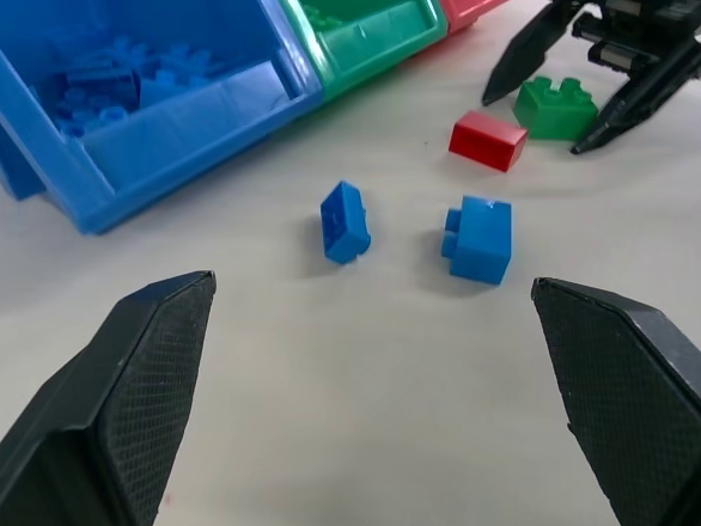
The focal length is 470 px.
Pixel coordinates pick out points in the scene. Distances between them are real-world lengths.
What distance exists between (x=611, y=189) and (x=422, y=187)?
9.2 cm

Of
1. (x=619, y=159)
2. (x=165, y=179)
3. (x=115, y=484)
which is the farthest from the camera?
(x=619, y=159)

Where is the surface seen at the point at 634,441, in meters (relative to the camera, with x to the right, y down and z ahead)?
(0.041, 0.026, 0.069)

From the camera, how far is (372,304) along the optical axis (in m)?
0.170

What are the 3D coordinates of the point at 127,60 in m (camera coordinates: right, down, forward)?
(-0.121, -0.110, 0.250)

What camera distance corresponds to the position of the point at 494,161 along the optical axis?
23.2 centimetres

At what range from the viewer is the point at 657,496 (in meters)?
0.065

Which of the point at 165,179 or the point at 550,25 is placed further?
the point at 550,25

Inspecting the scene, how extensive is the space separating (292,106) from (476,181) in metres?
0.092

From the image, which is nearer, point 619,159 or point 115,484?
point 115,484

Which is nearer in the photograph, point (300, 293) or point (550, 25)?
point (300, 293)

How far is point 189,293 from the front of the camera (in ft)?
0.284

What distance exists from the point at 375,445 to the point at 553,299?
0.065 m

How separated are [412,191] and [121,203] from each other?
0.122m

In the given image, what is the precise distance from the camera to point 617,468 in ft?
0.239

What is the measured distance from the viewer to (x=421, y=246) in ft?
0.631

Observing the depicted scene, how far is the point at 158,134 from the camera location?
16.7 centimetres

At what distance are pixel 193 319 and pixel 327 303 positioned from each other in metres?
0.085

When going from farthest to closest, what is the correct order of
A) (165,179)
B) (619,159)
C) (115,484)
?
(619,159) > (165,179) > (115,484)

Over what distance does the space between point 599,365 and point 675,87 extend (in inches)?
8.65

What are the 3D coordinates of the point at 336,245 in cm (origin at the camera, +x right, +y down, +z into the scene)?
(-0.5, -0.6, 17.6)

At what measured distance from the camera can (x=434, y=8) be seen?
274 mm

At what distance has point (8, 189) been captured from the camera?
17.5cm
